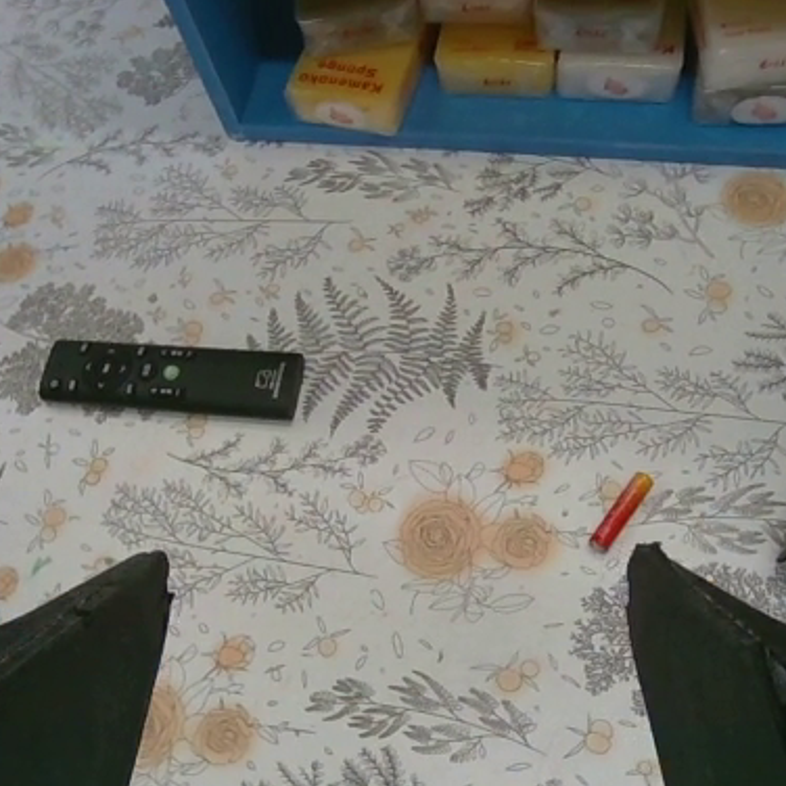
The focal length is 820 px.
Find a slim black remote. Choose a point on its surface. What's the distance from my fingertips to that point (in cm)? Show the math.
Where the fingertips would meet: pixel (396, 573), depth ≈ 14.9 cm
Slim black remote: pixel (182, 379), depth ≈ 45.3 cm
Forward = object depth − fingertip depth = 45.3 − 14.9 = 30.4 cm
Right of the fingertips ≈ -12.1 cm
Down from the fingertips ≈ -6.7 cm
Distance = √(forward² + right² + down²) = √(30.4² + (-12.1)² + (-6.7)²) = 33.4 cm
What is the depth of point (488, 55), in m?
0.477
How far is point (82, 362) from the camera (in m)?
0.467
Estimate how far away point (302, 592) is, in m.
0.413
